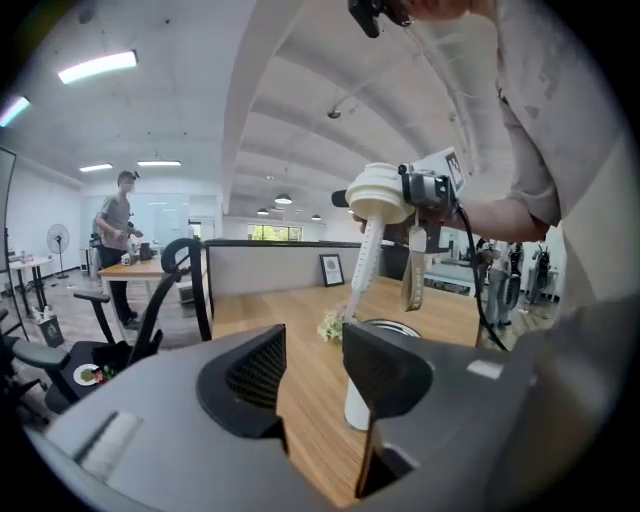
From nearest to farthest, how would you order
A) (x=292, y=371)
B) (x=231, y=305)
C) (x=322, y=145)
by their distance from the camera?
(x=292, y=371) < (x=231, y=305) < (x=322, y=145)

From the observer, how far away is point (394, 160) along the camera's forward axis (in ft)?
13.785

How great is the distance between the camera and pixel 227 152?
1.613 metres

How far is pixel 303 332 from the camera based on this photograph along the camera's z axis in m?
0.432

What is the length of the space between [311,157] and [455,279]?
4.945m

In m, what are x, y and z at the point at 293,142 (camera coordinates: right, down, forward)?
(-0.673, -3.103, 3.613)

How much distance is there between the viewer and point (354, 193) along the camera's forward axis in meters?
0.176

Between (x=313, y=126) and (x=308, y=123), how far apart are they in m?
0.147

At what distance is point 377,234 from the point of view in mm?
177

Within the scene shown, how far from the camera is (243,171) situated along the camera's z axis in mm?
4886

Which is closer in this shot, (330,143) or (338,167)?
(330,143)

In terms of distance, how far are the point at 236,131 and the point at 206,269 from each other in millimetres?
1554

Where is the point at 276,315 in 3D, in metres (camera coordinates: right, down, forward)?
(-0.152, 0.228, 0.523)

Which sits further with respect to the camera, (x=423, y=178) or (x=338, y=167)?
(x=338, y=167)

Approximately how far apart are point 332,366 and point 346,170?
6.035 m

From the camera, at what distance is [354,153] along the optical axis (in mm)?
3841

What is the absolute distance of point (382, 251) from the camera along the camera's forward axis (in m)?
1.319
